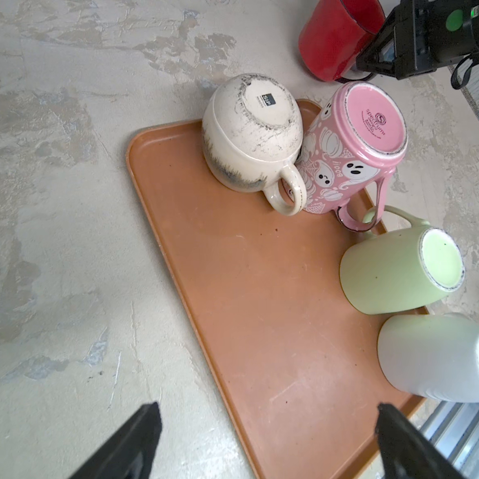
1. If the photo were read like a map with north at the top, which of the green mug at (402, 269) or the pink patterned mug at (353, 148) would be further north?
The pink patterned mug
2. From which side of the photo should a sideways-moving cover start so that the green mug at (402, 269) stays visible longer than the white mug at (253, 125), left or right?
Left
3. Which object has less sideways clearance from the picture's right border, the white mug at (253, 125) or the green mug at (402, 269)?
The green mug
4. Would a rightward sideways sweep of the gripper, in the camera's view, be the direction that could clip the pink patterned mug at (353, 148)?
Yes
